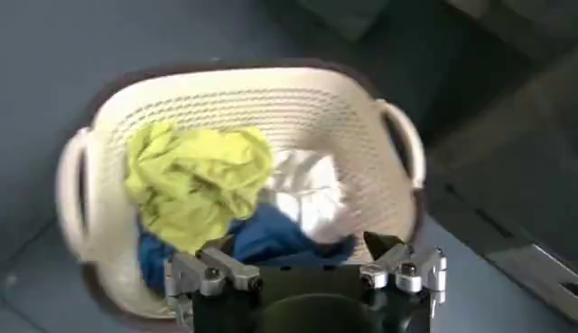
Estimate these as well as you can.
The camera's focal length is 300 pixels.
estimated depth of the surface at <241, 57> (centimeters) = 74.2
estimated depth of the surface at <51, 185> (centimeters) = 48.9
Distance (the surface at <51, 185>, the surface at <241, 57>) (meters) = 0.482
